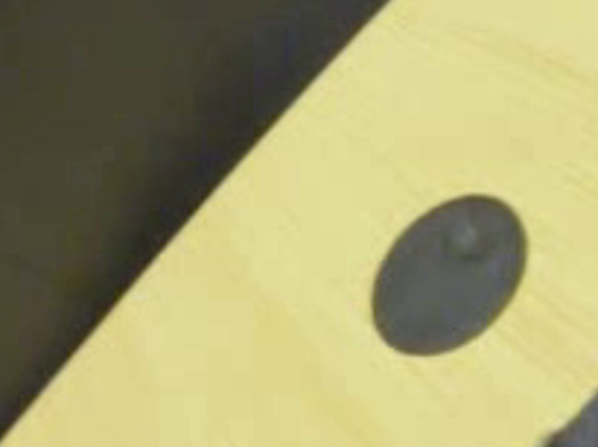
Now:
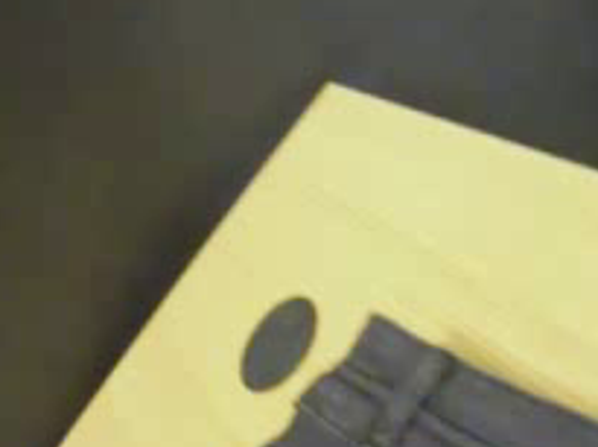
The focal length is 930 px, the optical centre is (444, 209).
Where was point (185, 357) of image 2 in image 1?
[262, 280]
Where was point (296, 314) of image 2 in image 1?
[478, 225]
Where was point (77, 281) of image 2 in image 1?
[93, 151]
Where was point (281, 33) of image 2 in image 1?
out of view
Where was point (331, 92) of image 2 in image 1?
out of view
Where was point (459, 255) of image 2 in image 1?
out of view
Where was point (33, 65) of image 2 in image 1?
out of view
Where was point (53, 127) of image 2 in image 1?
out of view
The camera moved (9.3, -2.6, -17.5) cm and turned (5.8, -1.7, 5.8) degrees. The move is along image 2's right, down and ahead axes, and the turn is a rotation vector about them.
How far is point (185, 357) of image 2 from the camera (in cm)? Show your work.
In image 1: (262, 280)
Lens distortion: too large to triangulate
Estimated depth ≈ 50.5 cm
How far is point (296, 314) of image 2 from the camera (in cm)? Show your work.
In image 1: (478, 225)
Lens distortion: too large to triangulate
Estimated depth ≈ 45.5 cm
